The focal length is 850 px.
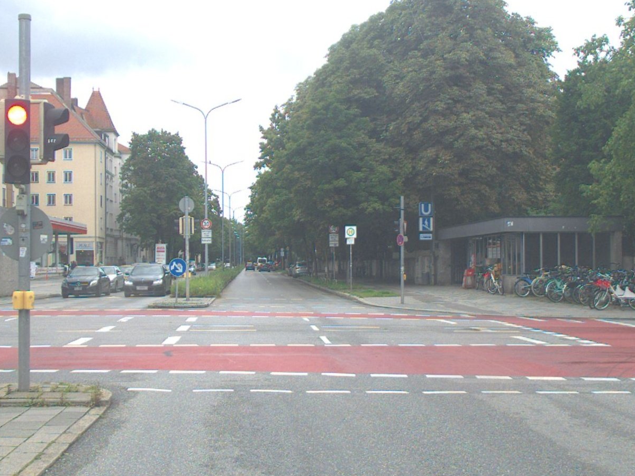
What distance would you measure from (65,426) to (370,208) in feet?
128

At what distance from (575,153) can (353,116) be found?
13.3m

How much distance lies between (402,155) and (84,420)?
42.2 metres

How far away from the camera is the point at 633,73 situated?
1146 inches

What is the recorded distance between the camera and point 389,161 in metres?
49.4

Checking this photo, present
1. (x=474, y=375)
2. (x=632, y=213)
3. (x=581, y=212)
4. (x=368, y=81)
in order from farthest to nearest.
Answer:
(x=368, y=81), (x=581, y=212), (x=632, y=213), (x=474, y=375)

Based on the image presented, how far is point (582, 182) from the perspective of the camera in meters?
39.4

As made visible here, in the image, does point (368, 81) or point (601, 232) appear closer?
point (601, 232)

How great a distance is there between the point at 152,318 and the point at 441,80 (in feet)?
91.6

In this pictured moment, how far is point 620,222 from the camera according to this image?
35.6 metres

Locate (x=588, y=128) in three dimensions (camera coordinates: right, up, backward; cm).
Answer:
(1190, 457, -3836)

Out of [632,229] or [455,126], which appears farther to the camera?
[455,126]

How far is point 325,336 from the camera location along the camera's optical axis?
17695 millimetres

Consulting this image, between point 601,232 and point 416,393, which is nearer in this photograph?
point 416,393

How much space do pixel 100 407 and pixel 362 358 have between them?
19.3 ft

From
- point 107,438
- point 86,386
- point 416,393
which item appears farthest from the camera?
point 416,393

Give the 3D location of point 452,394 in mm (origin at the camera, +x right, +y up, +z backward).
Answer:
(1572, -1742, -9996)

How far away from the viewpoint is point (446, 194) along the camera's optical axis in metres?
46.7

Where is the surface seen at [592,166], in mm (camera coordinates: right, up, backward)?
(10352, 2570, -32834)

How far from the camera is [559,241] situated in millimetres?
35649

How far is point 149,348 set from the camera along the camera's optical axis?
15.2m

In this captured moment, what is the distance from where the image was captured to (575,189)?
40063 millimetres

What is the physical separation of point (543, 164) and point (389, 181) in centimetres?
1001
